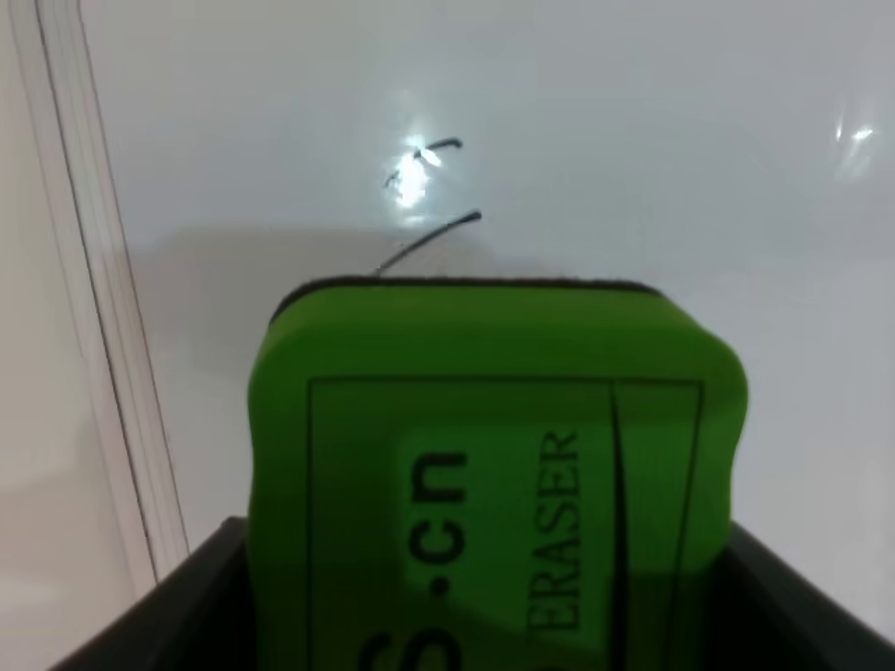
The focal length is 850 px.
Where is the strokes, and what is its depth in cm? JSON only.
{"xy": [430, 239], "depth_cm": 25.5}
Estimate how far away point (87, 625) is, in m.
0.258
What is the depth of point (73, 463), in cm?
24.9
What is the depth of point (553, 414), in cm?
9.6
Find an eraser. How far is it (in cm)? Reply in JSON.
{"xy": [497, 477], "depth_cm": 9.5}
